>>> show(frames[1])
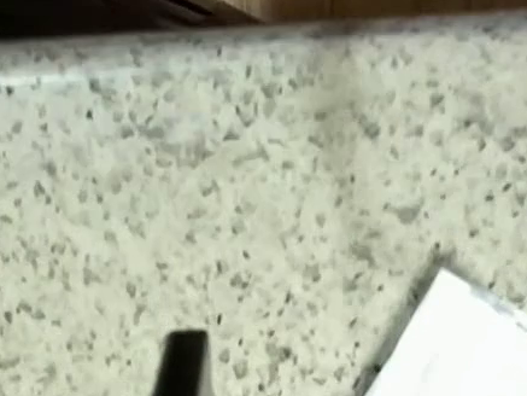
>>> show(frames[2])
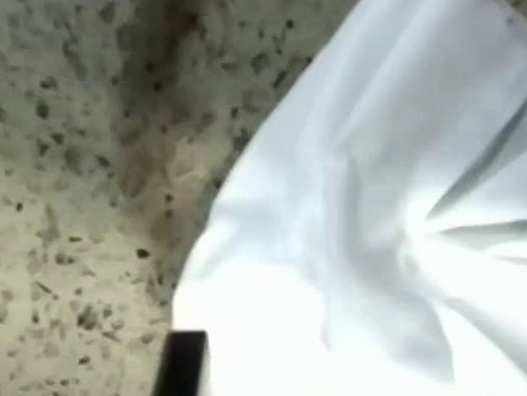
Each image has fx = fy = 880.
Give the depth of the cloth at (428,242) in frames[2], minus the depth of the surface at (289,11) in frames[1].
-86.8cm
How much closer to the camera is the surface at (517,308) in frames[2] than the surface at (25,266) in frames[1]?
8.1cm
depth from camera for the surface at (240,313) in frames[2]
About 19.4cm
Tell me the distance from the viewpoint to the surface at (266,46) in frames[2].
About 20.0cm
